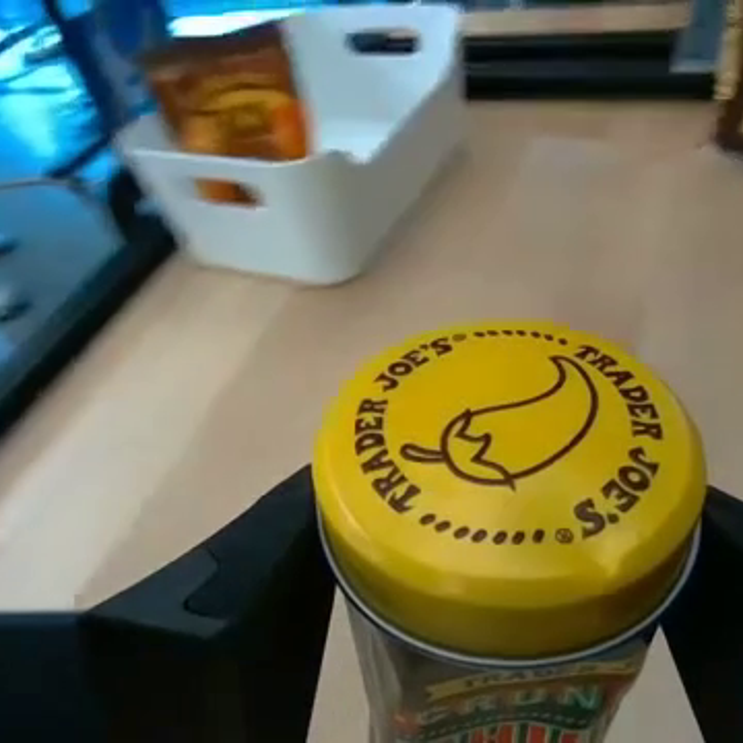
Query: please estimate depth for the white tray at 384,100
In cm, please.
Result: 47.6 cm
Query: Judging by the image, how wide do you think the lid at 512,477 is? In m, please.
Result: 0.045 m
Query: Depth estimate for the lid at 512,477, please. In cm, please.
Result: 7.7 cm
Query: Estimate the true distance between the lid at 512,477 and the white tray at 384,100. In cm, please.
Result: 45.2 cm
